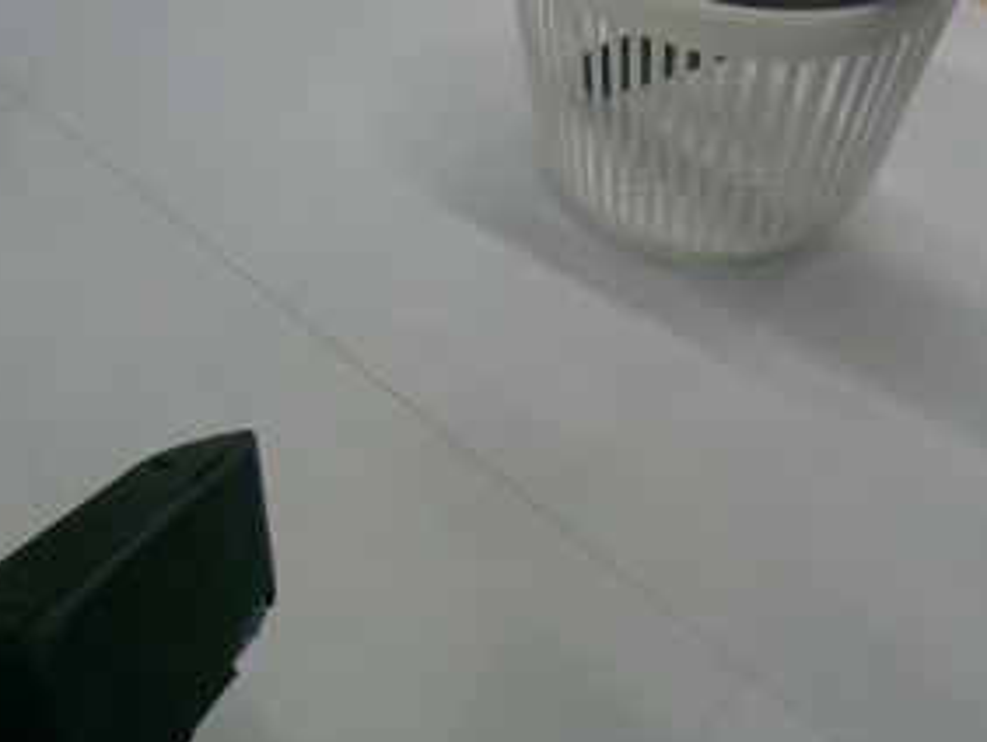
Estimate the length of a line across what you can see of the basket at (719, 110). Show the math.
Physical size: about 11.3 cm
Edge pixels: (540, 127), (894, 127)
Apparent size = 894 - 540 = 354 px
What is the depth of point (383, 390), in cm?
24.6
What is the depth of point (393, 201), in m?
0.289
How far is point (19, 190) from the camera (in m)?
0.305
